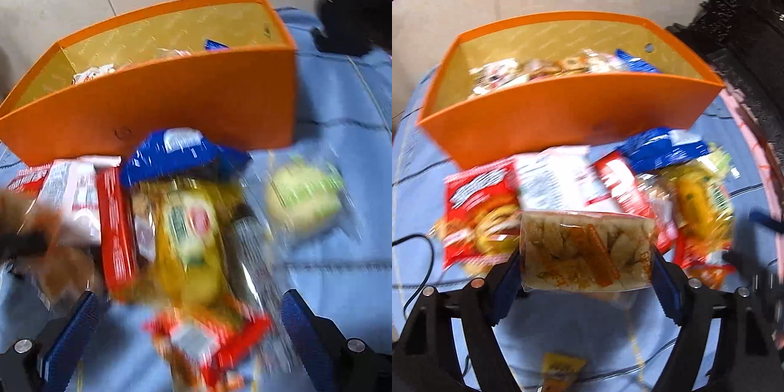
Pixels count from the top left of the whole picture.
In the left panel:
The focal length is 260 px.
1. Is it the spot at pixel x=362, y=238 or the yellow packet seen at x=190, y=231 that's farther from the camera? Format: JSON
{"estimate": "spot at pixel x=362, y=238"}
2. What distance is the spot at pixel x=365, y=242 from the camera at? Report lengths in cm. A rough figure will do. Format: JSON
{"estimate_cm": 19}
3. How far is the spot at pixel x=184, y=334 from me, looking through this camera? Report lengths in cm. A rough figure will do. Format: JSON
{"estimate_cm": 15}
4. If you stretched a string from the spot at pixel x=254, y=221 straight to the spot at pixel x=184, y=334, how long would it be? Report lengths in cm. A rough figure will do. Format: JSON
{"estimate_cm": 10}
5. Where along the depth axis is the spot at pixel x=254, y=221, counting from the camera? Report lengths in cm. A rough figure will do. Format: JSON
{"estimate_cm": 20}
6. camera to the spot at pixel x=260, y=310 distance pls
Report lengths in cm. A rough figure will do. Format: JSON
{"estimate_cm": 16}
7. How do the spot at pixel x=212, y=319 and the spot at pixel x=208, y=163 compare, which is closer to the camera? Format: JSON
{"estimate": "spot at pixel x=212, y=319"}
